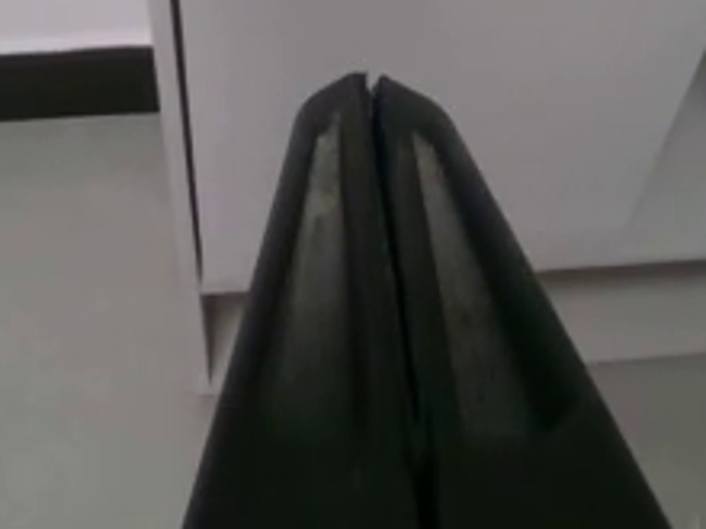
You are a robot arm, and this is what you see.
- Guess how far point x=470, y=8 is from the lens.
1: 0.11 m 2: 0.05 m 3: 0.22 m 4: 0.47 m
- 4
- Guess how far point x=117, y=360 is from the lens.
1: 0.77 m 2: 1.35 m
- 1
- Guess how far point x=30, y=49 is from the lens.
1: 0.81 m 2: 1.48 m 3: 0.45 m 4: 2.69 m
- 1
- Guess how far point x=149, y=357 is from the lens.
1: 0.78 m 2: 3.54 m 3: 1.66 m
- 1
- Guess how far point x=691, y=424 is from the lens.
1: 0.37 m 2: 0.80 m 3: 0.17 m 4: 1.74 m
- 2
